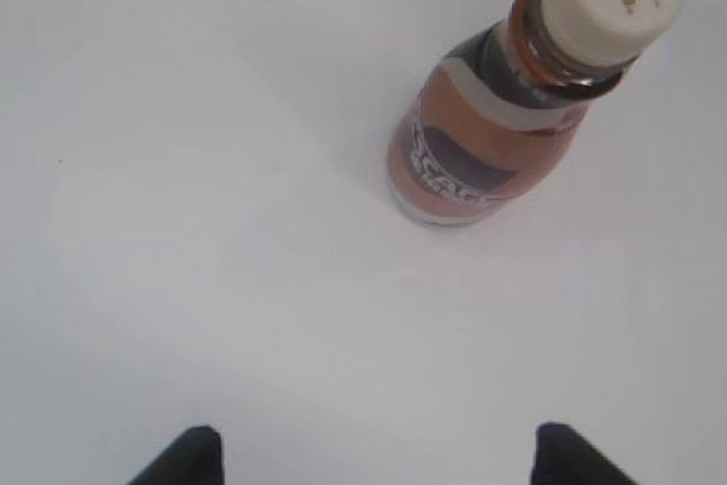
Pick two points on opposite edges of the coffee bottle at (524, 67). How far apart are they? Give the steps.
Physical size ≈ 4.0 cm
Edges: (488, 30), (580, 123)
Size in pixels = √((580 − 488)² + (123 − 30)²) = 131 px
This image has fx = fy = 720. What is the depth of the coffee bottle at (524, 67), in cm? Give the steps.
Distance from the camera = focal length × physical size ÷ size in pixels = 720 × 4.0 ÷ 131 = 22.0 cm
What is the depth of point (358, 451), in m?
0.305
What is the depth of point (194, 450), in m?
0.106
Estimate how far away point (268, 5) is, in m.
0.325
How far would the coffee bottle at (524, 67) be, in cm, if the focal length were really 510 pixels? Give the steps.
Distance from the camera = focal length × physical size ÷ size in pixels = 510 × 4.0 ÷ 131 = 15.6 cm
